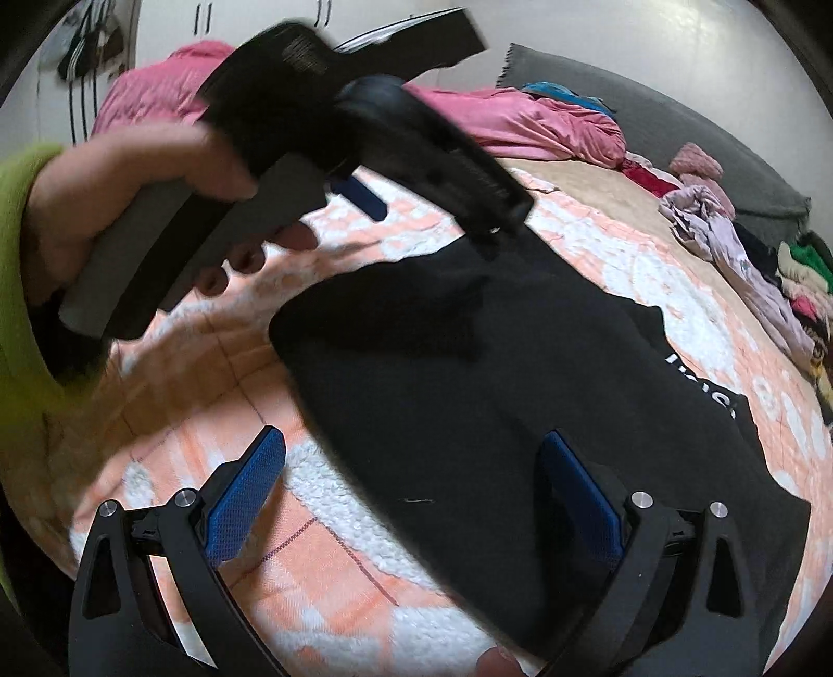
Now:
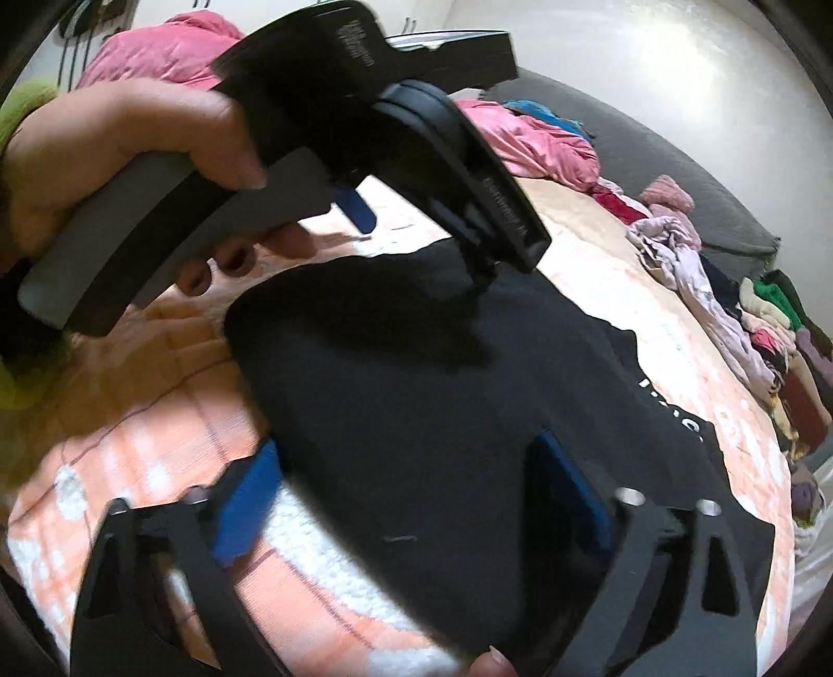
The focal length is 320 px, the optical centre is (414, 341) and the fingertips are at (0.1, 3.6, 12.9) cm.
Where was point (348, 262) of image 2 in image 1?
[374, 268]
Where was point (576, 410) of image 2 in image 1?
[593, 393]
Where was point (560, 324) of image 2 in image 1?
[578, 306]
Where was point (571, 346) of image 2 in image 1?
[589, 328]
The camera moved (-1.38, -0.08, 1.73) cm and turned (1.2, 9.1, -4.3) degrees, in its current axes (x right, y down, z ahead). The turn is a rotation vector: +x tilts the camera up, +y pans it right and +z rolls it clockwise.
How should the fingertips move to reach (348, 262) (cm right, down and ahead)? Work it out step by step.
Same point in image 1: (374, 268)
Lens distortion: too large to triangulate
Estimated depth ≈ 16.5 cm
Right of the camera ≈ -3.5 cm
Down from the camera ≈ -4.2 cm
From the fingertips = (right, down, depth) - fingertips = (-3.5, -4.2, 16.5) - (0.1, 3.6, 12.9) = (-3.6, -7.8, 3.6) cm
Is that point where the fingertips would close? no
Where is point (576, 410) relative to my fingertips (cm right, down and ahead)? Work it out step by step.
Same point in image 1: (593, 393)
Lens distortion: too large to triangulate
Estimated depth ≈ 14.5 cm
Right of the camera ≈ 8.2 cm
Down from the camera ≈ 3.5 cm
From the fingertips = (right, down, depth) - fingertips = (8.2, 3.5, 14.5) - (0.1, 3.6, 12.9) = (8.1, -0.1, 1.6) cm
Is that point where the fingertips would close? no
